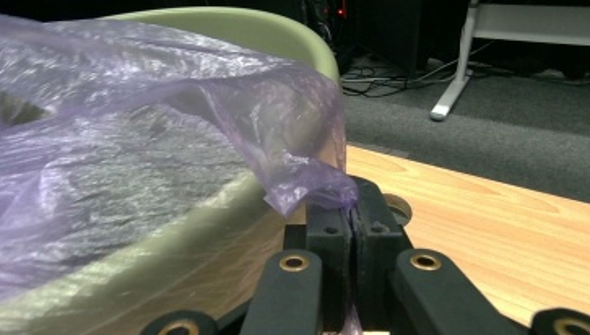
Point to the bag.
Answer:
(127, 104)

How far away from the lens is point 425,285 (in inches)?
2.44

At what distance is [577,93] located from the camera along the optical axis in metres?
1.59

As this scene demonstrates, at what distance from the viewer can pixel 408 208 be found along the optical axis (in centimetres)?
33.5

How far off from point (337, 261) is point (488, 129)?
1634 millimetres

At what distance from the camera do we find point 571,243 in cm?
28.3

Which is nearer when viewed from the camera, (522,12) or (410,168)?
(410,168)

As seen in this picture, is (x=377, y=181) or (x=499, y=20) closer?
(x=377, y=181)

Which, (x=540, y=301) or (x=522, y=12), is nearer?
(x=540, y=301)

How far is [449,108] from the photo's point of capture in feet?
5.20

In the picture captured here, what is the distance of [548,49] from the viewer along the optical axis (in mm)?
1691

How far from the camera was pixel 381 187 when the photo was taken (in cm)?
36.2

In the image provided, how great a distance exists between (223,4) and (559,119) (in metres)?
1.49

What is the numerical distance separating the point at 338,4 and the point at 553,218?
1.85m

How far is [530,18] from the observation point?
1.51m

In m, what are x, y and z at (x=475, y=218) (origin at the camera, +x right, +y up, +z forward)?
(0.165, -0.047, 0.315)

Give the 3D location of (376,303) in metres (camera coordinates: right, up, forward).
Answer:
(0.018, -0.030, 0.078)

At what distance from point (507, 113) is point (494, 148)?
28.9cm
